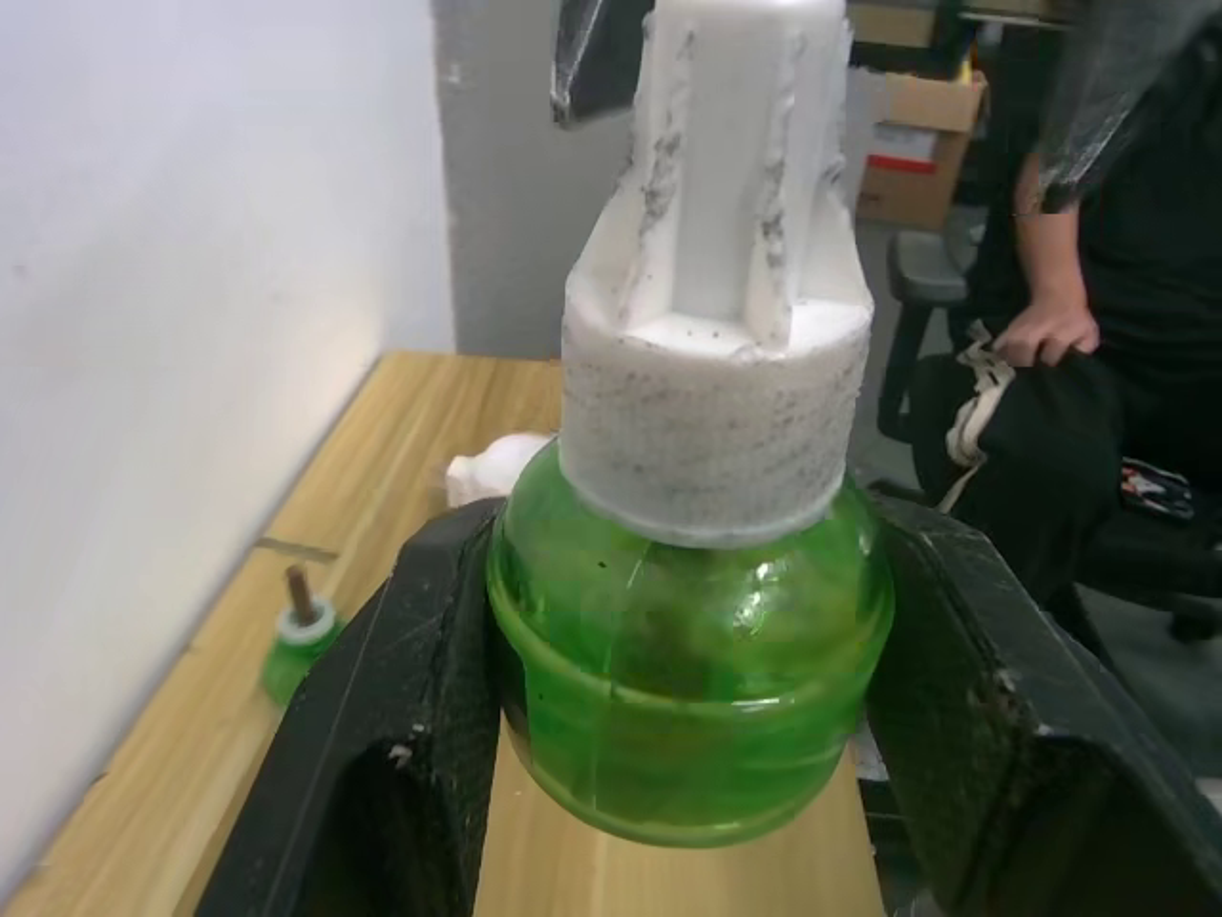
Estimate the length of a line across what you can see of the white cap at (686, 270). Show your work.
Real size: about 2.3 cm
Edge pixels: (575, 267), (861, 277)
Size in the image = sqrt((861 - 575)^2 + (277 - 267)^2) = 286 px
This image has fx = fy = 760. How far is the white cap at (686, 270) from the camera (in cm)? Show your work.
Depth = focal length * real size / size in the image = 760 * 2.3 / 286 = 6.1 cm
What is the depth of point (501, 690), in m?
0.07
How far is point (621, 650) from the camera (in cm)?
6.5
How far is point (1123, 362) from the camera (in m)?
0.90
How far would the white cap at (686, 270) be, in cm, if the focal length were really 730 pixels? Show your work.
Depth = focal length * real size / size in the image = 730 * 2.3 / 286 = 5.9 cm
